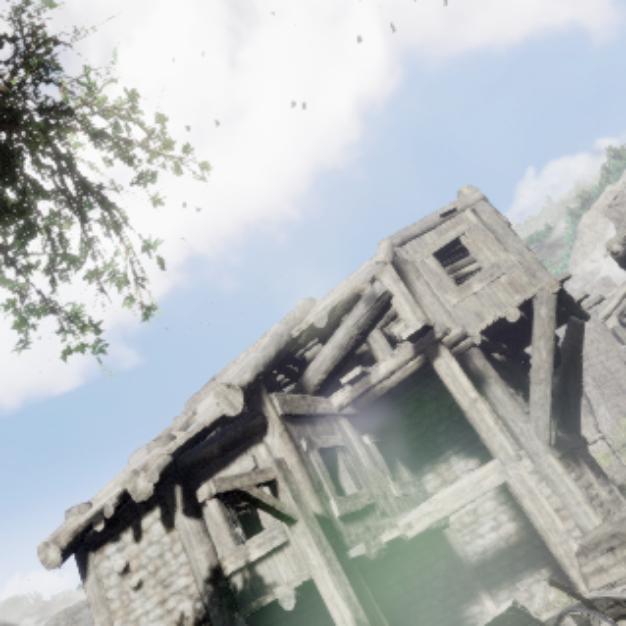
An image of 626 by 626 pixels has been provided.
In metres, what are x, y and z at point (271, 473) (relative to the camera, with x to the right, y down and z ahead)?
(-0.56, 2.26, 8.53)

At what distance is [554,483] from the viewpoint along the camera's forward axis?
40.0 feet

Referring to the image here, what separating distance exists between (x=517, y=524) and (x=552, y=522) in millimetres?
2521

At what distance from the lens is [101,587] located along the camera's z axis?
11416 millimetres

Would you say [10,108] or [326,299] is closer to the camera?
[10,108]

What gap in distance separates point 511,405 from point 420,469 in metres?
2.46

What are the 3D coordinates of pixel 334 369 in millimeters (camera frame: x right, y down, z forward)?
(444, 1219, 12648)

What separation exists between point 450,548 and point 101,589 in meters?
7.04

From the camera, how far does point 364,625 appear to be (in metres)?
7.80

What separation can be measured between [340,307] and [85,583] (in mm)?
8042

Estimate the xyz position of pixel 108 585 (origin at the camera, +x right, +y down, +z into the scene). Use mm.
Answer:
(-3784, 5118, 11422)

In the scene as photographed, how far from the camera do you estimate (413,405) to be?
1403 cm

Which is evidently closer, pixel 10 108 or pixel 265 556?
pixel 10 108

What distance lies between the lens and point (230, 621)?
986cm

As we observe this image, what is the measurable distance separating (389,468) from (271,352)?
3.99 metres

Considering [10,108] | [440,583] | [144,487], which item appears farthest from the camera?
[440,583]

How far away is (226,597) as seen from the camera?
1005 centimetres

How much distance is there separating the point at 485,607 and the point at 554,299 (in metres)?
6.52

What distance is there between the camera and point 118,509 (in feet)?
36.0

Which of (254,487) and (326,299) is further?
(326,299)

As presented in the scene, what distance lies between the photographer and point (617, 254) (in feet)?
63.0

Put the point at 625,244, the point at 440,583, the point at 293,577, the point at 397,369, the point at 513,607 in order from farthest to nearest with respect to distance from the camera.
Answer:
the point at 625,244 > the point at 440,583 > the point at 397,369 > the point at 293,577 > the point at 513,607

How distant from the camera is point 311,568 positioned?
814 cm
